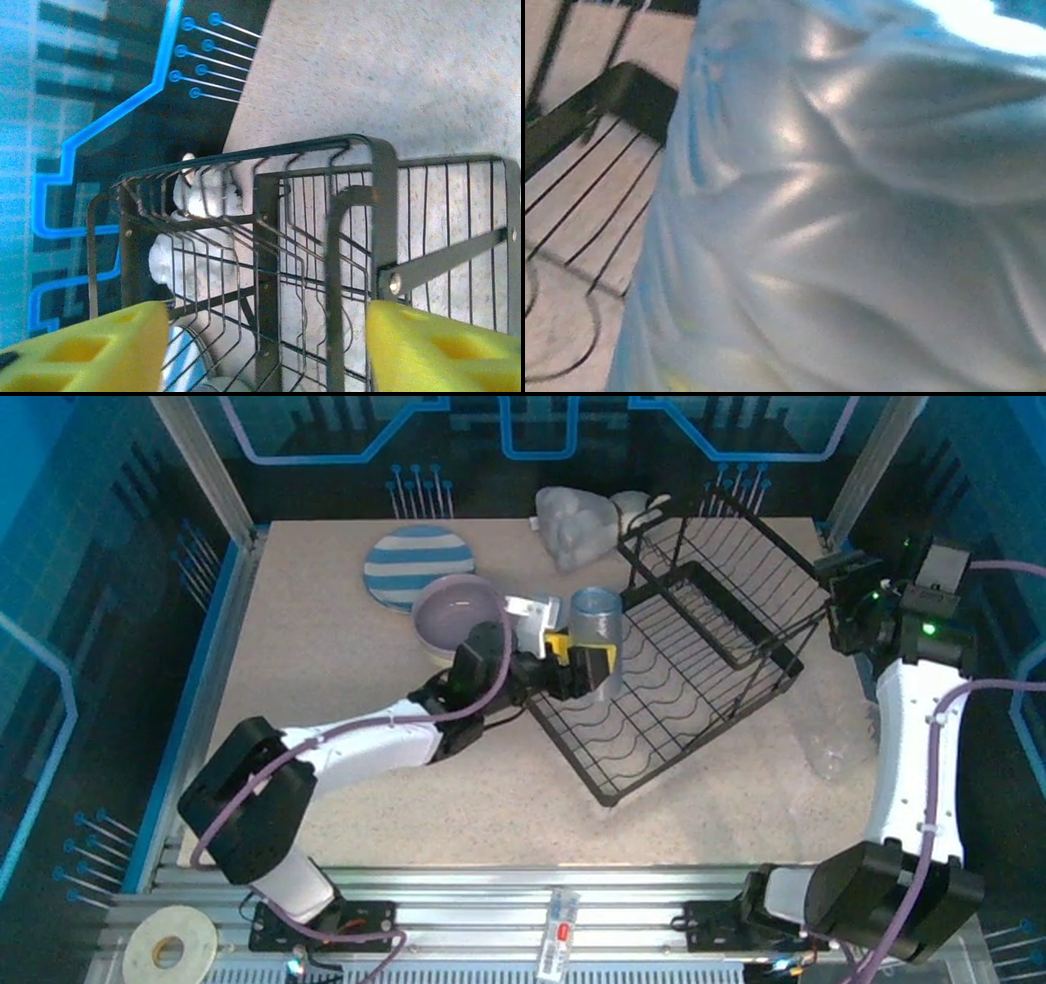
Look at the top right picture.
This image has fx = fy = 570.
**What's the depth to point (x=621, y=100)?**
approx. 434 mm

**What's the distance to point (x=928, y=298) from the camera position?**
approx. 58 mm

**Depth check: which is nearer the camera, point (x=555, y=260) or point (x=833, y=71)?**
point (x=833, y=71)

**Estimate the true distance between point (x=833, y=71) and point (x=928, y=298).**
approx. 26 mm

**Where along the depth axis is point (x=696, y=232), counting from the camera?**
approx. 68 mm

